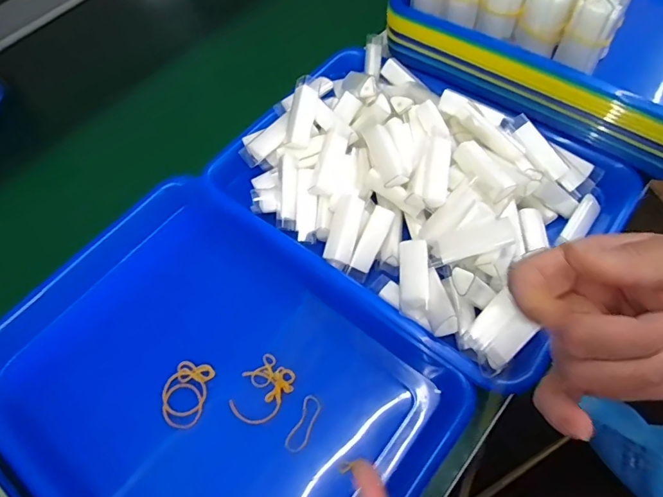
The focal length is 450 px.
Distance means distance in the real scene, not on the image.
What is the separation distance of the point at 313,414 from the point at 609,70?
2.005 ft

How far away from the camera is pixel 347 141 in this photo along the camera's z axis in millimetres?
397

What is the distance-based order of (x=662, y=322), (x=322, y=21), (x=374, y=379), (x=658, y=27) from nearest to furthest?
(x=662, y=322)
(x=374, y=379)
(x=658, y=27)
(x=322, y=21)

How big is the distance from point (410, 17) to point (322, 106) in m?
0.14

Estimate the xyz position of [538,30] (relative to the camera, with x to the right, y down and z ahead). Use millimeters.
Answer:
(178, -188, 392)

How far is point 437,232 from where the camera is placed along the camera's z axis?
361mm

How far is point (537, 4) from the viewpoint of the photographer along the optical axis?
1.233 ft

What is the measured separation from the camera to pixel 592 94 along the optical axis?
0.38m

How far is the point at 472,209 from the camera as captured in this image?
0.35 m

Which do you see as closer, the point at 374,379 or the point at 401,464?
the point at 401,464

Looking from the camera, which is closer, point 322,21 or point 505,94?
point 505,94

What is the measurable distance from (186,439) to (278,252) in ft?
0.53

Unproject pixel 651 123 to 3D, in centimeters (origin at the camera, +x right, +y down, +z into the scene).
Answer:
(25.8, -10.1, 36.6)

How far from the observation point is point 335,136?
390 mm

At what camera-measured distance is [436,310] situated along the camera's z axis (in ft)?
1.08

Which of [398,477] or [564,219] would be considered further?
[564,219]

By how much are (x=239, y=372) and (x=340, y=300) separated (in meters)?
0.10

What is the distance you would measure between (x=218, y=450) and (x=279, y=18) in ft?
5.85

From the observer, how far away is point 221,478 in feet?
1.08

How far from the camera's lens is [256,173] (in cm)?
43.1

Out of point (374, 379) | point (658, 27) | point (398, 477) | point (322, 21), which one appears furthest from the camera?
point (322, 21)

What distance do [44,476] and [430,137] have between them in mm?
381

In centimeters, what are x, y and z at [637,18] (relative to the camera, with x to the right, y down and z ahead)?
(37.3, -28.1, 55.4)
